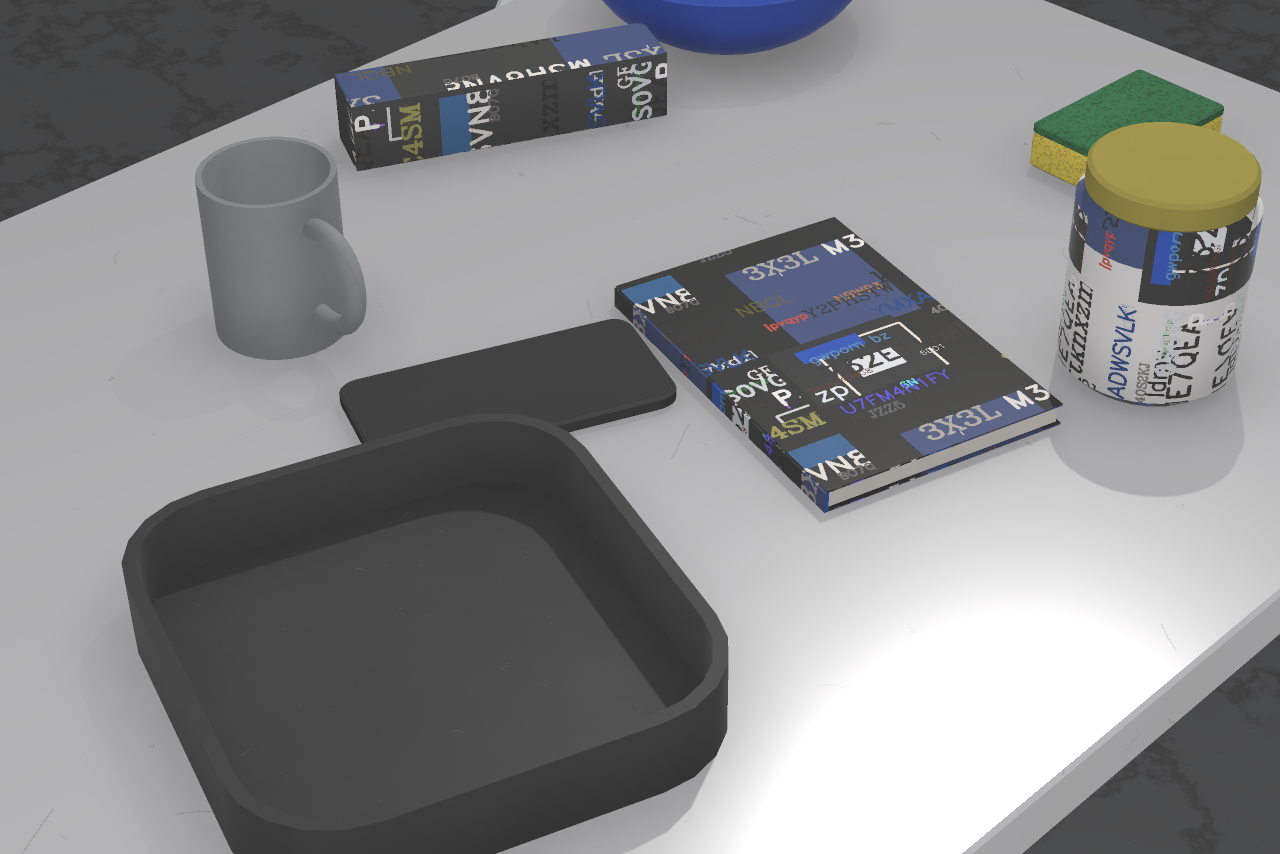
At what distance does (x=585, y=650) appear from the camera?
963mm

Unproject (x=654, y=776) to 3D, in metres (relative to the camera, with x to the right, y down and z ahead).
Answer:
(0.006, 0.135, 0.893)

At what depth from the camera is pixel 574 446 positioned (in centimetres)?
101.9

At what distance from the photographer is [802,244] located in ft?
3.934

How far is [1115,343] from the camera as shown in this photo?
1.083m

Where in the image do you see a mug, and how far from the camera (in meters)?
(277, 248), 1.102 meters

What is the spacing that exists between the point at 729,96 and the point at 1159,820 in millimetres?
960

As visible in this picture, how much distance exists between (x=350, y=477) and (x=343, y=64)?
88.30 inches

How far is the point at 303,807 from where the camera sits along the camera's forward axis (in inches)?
35.11

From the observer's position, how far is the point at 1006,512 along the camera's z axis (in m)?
1.039

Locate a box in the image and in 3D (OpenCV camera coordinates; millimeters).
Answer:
[500, 95], at (-78, -185, 1289)

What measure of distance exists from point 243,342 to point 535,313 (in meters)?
0.147

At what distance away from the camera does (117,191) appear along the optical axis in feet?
4.170

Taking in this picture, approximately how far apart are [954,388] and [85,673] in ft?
1.381

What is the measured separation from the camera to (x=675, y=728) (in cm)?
88.4

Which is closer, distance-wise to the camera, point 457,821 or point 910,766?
point 457,821

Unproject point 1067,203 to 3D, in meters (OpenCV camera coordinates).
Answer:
(0.232, -0.121, 1.253)

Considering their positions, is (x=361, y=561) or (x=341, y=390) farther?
(x=341, y=390)

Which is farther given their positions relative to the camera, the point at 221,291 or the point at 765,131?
the point at 765,131
